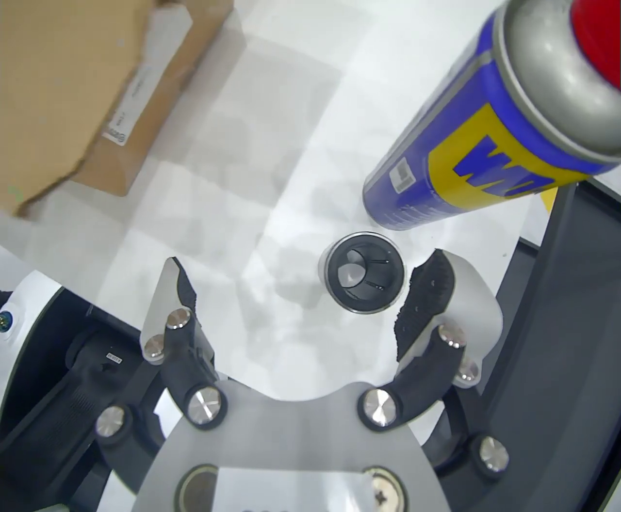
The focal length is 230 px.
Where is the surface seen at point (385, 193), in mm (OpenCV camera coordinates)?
(59, -38, 161)

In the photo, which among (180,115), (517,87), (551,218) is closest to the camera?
(517,87)

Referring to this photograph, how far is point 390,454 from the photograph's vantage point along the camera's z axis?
4.9 cm

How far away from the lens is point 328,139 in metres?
0.220

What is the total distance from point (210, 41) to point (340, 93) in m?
0.146

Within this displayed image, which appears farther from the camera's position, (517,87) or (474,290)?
(474,290)

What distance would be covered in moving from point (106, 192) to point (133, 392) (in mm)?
237

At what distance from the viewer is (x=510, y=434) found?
36.0cm

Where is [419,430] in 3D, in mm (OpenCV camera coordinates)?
(111, 171, 207)

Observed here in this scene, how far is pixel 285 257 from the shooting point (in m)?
0.218

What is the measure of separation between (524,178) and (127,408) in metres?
0.147

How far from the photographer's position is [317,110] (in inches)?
8.74

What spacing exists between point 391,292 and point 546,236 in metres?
0.489

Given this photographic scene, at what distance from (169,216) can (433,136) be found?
22.6cm

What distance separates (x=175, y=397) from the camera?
0.064 meters

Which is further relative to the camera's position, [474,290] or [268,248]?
[268,248]

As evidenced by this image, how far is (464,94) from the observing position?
0.072m

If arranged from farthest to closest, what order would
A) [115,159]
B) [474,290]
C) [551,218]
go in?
[551,218]
[115,159]
[474,290]

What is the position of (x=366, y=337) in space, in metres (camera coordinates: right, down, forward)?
(0.059, 0.082, 0.211)

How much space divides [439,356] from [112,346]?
74.3cm

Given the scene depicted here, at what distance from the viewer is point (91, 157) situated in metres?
0.174

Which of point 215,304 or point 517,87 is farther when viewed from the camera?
point 215,304

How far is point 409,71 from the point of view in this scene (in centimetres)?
22.0
